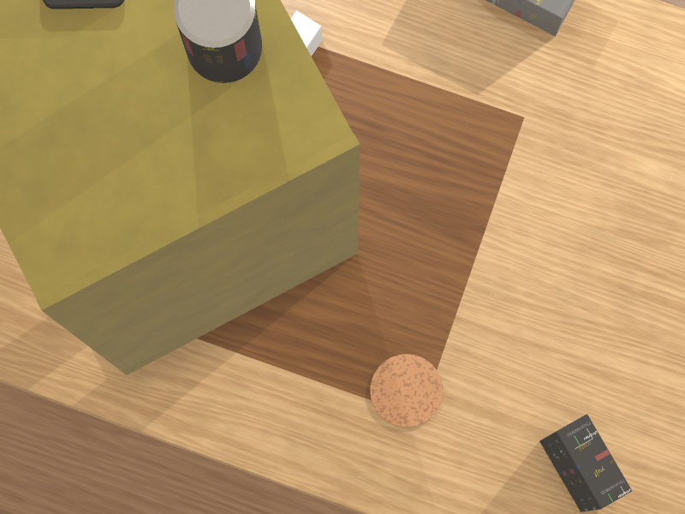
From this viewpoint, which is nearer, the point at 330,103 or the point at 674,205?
the point at 330,103

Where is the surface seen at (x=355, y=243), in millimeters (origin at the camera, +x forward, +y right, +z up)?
(2069, 15, 15)

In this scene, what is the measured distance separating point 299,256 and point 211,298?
108 millimetres

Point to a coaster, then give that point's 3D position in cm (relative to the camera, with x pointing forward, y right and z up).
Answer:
[406, 390], at (211.8, 7.5, -15.6)

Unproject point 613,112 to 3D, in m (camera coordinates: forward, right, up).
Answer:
(2.173, 0.325, 0.173)

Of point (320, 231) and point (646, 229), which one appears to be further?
point (646, 229)

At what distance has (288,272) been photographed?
2020mm

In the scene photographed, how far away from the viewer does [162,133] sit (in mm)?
1566

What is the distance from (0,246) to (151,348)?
255mm

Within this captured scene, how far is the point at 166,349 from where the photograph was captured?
2092 millimetres

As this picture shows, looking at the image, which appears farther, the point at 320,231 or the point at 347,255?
the point at 347,255

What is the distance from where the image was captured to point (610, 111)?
2.17 m

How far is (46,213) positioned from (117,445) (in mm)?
1439

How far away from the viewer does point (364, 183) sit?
216.1 cm

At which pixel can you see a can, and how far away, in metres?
(220, 37), 1.453 metres

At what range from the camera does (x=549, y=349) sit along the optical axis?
2.13m

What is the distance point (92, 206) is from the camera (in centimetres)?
155.6

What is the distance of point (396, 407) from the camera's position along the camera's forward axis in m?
2.12

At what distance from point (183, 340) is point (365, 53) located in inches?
16.22
